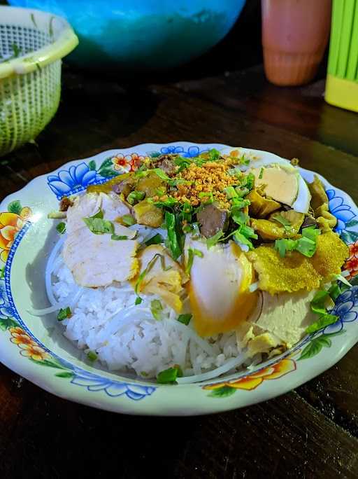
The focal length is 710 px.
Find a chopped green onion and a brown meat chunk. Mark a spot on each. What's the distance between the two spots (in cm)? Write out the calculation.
Chopped green onion: at (173, 235), depth: about 48.2 cm
Brown meat chunk: at (212, 220), depth: about 47.4 cm
Offset in the image plane: about 2.8 cm
Depth offset = 48.2 - 47.4 = 0.8 cm
Total distance = sqrt(offset in the image plane^2 + depth offset^2) = sqrt(2.8^2 + 0.8^2) = 2.9 cm
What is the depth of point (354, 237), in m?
0.522
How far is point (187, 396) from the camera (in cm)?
40.7
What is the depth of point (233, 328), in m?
0.463
